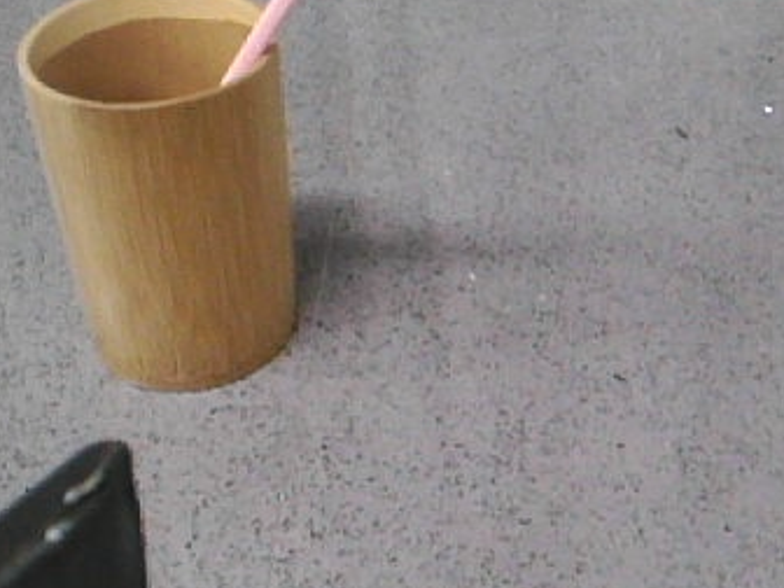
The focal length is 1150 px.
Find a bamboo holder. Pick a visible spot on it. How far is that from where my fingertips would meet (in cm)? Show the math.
Where the fingertips would meet: at (516, 519), depth: about 11.7 cm
Bamboo holder: at (164, 162), depth: about 35.9 cm
Forward = object depth - fingertip depth = 35.9 - 11.7 = 24.2 cm
Right of the fingertips: about -10.4 cm
Down from the fingertips: about -4.5 cm
Straight-line distance = sqrt(forward^2 + right^2 + down^2) = sqrt(24.2^2 + (-10.4)^2 + (-4.5)^2) = 26.7 cm
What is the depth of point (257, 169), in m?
0.381
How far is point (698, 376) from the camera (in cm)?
44.7
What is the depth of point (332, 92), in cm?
59.3
